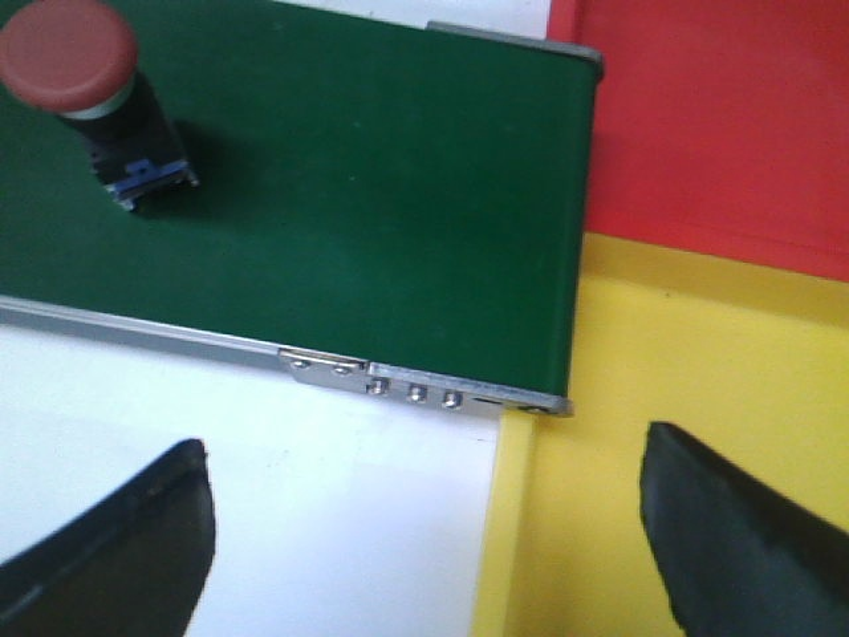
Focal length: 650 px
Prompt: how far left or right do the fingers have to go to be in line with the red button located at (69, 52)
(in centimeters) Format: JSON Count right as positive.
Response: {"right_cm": -10.3}

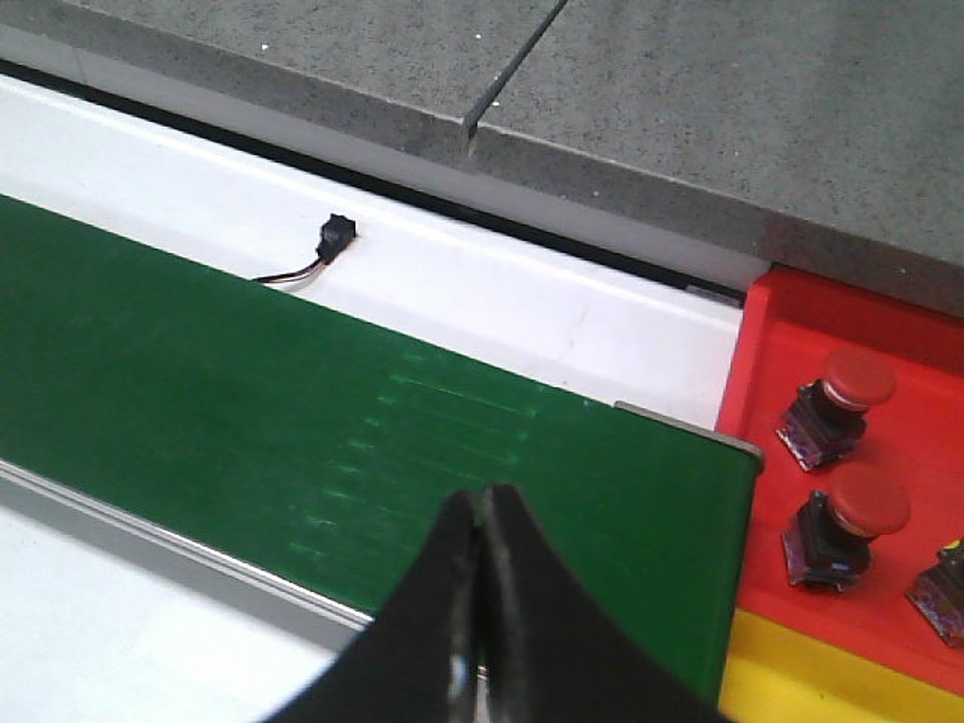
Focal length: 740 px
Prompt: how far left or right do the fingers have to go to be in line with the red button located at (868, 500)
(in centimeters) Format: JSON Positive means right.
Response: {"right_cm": 17.8}

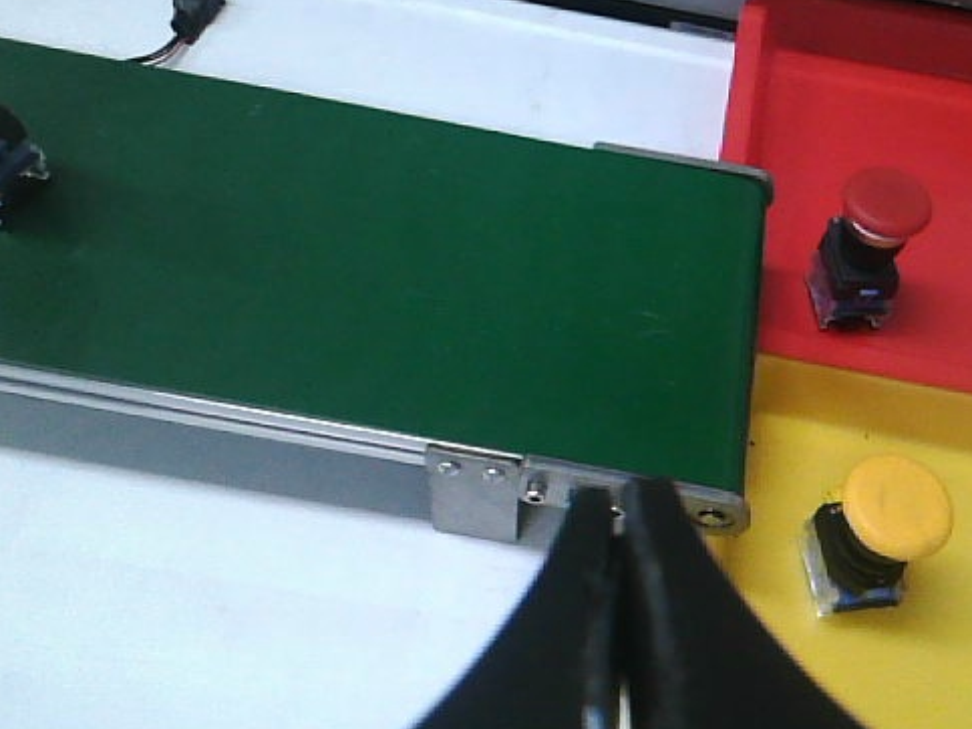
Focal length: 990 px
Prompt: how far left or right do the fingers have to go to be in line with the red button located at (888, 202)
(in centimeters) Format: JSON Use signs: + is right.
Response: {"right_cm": 10.6}

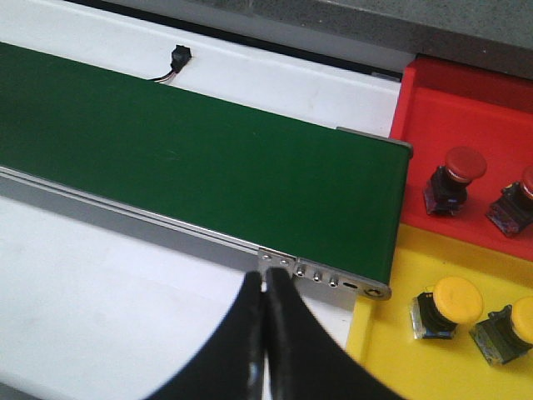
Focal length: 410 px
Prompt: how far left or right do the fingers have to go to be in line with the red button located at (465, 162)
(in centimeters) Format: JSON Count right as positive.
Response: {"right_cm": 18.1}

